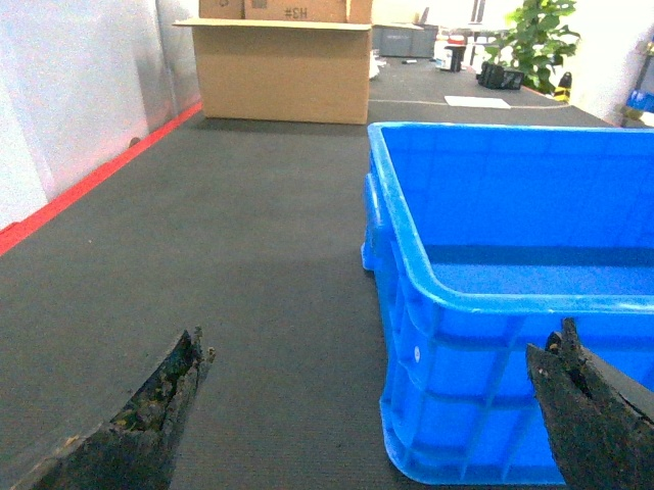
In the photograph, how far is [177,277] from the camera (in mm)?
499

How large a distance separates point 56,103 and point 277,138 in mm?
454

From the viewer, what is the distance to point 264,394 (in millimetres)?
350

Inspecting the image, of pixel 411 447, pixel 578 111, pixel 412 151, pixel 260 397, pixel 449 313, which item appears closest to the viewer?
pixel 449 313

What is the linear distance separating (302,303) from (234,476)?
0.654 ft

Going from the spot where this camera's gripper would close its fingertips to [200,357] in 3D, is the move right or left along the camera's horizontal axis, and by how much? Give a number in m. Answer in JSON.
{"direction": "left", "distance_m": 0.041}

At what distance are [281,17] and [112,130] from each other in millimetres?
484

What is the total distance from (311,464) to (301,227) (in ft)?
1.237

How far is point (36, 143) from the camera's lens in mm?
671

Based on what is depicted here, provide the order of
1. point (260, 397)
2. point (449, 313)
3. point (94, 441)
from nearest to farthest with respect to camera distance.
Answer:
point (94, 441), point (449, 313), point (260, 397)

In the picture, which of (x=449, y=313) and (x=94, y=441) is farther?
(x=449, y=313)

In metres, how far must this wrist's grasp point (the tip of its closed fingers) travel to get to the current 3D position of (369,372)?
0.287

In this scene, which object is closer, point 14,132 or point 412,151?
point 412,151

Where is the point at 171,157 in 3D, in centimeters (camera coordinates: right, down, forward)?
(-35.2, -20.5, 87.4)

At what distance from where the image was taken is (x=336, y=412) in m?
0.336

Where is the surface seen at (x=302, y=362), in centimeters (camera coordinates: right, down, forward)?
(-3.1, 10.1, 38.2)

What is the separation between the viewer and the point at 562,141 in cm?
46.9

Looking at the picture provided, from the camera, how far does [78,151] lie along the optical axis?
0.769 metres

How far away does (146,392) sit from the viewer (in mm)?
80

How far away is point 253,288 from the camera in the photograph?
0.481 metres

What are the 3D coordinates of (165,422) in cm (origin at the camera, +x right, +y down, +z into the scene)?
(-3.4, 3.3, 8.0)

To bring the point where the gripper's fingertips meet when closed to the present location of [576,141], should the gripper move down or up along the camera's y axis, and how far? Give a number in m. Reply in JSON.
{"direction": "up", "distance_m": 0.152}

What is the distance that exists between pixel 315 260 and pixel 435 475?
0.308m

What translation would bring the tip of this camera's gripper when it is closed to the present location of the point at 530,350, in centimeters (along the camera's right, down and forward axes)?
(4.0, 0.2, 0.3)

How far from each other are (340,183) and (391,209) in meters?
0.496

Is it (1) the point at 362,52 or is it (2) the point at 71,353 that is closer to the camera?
(2) the point at 71,353

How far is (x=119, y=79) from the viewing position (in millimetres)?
890
